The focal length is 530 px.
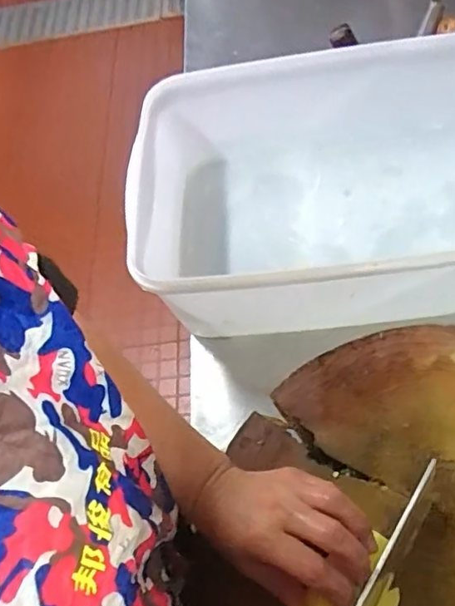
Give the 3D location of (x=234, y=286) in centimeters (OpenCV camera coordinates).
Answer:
(0.9, -1.4, 51.2)

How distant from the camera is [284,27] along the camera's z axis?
0.963m

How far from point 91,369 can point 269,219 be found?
18.28 inches

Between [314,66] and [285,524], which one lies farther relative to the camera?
[314,66]

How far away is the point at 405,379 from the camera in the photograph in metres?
0.447

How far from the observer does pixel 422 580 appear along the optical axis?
0.361 metres

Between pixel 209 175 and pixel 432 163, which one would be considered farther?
pixel 209 175

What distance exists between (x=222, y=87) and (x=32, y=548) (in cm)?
61.1

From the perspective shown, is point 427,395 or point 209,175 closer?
point 427,395

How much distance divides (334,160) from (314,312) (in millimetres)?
251

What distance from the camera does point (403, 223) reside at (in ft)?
2.128

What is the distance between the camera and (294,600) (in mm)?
340

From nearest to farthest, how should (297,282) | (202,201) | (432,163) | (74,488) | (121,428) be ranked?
(74,488) < (121,428) < (297,282) < (432,163) < (202,201)

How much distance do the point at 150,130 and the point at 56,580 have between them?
55.4cm

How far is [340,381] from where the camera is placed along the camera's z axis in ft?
1.519

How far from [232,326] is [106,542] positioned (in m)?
0.371

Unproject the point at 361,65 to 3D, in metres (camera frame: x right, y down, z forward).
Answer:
(0.165, -0.282, 0.660)

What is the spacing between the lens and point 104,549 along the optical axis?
0.239 m

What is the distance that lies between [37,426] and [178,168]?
578 mm

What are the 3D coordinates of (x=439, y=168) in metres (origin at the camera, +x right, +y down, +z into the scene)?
(0.266, -0.166, 0.652)

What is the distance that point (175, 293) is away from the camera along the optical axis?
528 mm

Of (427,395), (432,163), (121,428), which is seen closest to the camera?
(121,428)

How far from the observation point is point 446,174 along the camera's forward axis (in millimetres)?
646
